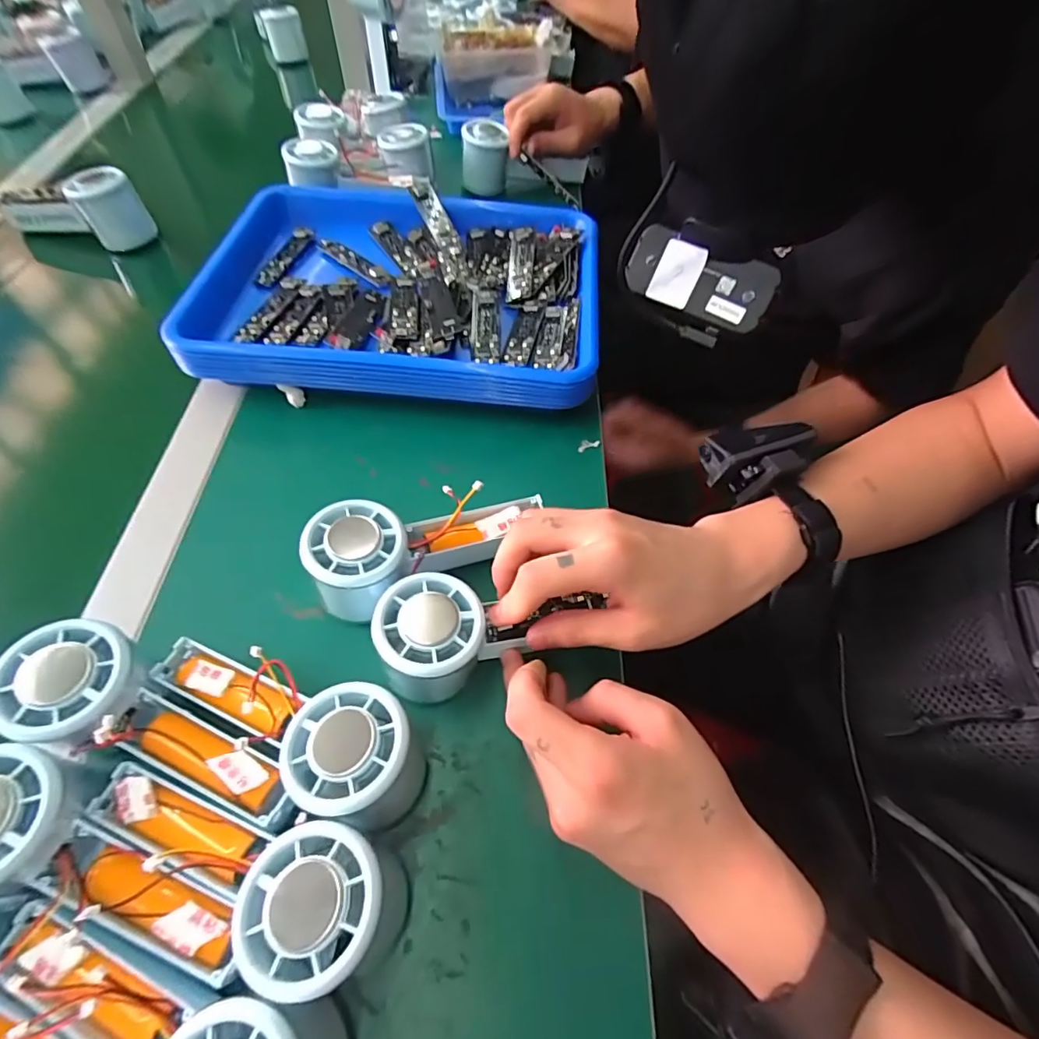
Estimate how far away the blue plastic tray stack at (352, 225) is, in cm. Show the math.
Edges: (163, 319), (599, 356)
Physical size ≈ 39.8 cm
Apparent size = sqrt((599 - 163)^2 + (356 - 319)^2) = 438 px
Focal length ≈ 530 px
Distance = focal length * physical size / apparent size = 530 * 39.8 / 438 = 48.2 cm
